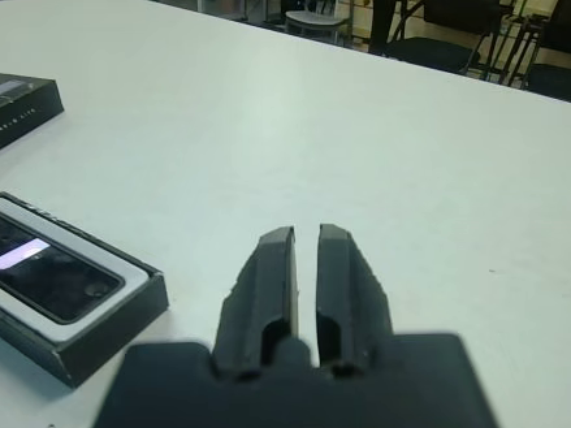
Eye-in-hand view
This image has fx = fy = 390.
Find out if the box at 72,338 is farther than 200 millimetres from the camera No.
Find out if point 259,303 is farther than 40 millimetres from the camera Yes.
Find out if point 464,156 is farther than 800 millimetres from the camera No.
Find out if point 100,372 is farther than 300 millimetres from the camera No.
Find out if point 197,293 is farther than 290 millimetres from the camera No.
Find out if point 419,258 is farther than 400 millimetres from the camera No.
